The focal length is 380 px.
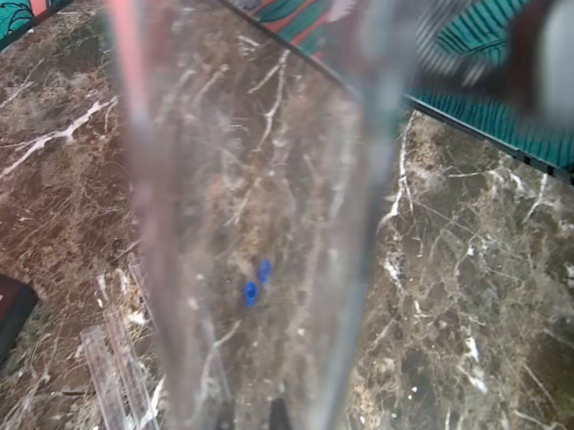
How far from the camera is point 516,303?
41.8 centimetres

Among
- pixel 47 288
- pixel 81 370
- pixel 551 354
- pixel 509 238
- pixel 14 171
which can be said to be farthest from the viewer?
pixel 509 238

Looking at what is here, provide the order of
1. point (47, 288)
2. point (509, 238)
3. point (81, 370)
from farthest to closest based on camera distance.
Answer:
1. point (509, 238)
2. point (47, 288)
3. point (81, 370)

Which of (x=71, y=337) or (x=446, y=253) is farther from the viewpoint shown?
(x=446, y=253)

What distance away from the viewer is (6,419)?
10.42 inches

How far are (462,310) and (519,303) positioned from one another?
65 millimetres

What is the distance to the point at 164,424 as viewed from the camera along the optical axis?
0.29 metres

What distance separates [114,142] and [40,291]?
0.541 feet

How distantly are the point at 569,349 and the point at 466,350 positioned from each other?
0.11 meters

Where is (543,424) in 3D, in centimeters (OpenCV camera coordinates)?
(21.5, 16.7, 36.5)

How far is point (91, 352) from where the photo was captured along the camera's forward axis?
0.29 meters

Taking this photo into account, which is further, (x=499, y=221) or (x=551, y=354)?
(x=499, y=221)

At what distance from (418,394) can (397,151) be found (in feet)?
0.84

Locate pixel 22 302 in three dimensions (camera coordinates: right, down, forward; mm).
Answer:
(-209, 65, 282)

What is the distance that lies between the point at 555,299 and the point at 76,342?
462 millimetres

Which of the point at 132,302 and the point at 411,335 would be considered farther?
the point at 411,335

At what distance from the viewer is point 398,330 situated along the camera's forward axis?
0.37 meters

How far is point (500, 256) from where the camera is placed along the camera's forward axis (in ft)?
1.45

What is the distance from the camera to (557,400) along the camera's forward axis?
379 millimetres

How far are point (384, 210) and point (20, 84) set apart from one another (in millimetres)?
436

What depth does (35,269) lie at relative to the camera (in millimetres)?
318

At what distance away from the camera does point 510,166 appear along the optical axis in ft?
1.70

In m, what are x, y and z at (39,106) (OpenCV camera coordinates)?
(-0.279, -0.115, 0.398)
